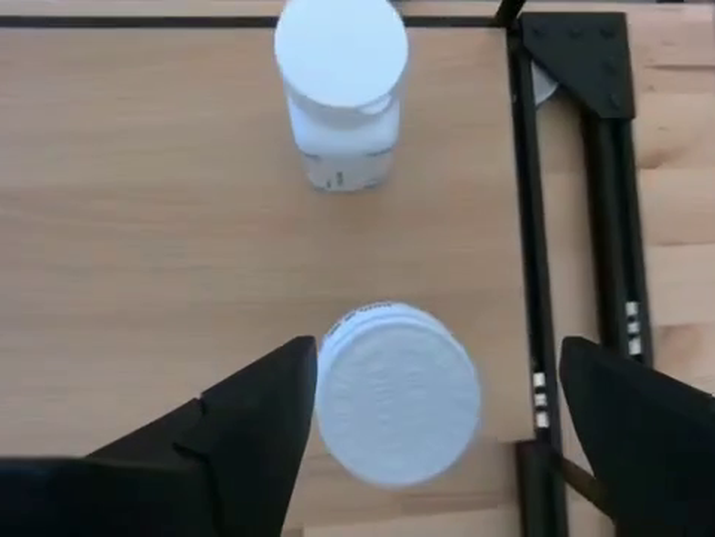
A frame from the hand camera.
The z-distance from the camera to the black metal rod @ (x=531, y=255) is 22 cm.
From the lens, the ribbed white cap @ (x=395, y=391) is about 13 cm away.
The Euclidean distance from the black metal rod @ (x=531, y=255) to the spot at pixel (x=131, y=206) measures 18 cm.
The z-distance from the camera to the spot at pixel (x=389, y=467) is 12 cm.
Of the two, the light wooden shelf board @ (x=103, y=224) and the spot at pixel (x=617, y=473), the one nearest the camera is the spot at pixel (x=617, y=473).
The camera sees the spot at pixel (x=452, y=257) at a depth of 22 cm.
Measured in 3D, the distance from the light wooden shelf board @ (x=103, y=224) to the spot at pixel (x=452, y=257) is 16 cm.
